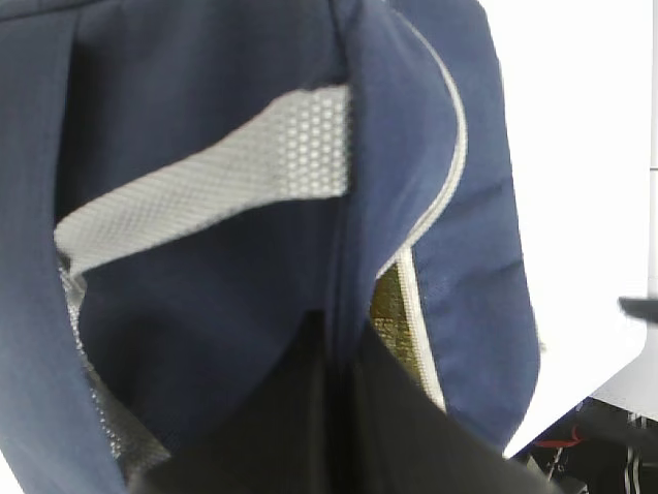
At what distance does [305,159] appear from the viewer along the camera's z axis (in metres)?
0.095

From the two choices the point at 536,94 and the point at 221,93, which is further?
the point at 536,94

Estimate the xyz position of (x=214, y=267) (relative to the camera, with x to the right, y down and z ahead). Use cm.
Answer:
(-2.8, 0.5, 12.5)

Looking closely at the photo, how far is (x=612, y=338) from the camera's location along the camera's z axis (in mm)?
682

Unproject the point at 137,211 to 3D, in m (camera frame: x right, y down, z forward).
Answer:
(-0.041, -0.008, 0.109)

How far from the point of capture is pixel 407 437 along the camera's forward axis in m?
0.070

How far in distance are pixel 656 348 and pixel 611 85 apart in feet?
1.347

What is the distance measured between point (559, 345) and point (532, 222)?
16.0 centimetres

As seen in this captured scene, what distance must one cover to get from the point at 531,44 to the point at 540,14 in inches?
1.41

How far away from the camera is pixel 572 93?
57.1 cm

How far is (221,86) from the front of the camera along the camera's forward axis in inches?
4.49

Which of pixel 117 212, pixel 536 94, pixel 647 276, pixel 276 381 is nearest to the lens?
pixel 276 381

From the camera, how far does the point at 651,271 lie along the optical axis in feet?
2.437

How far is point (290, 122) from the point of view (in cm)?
9.3

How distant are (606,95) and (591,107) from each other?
0.041 metres

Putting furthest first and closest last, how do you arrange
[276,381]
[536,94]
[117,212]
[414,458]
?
[536,94] → [117,212] → [276,381] → [414,458]

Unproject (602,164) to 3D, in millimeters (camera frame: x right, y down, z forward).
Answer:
(336, -101, 627)

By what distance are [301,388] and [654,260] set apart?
0.814m

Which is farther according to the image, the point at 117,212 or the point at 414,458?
the point at 117,212

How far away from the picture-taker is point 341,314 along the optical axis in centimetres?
10.1

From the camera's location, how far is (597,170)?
0.620 meters

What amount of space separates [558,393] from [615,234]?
0.724ft
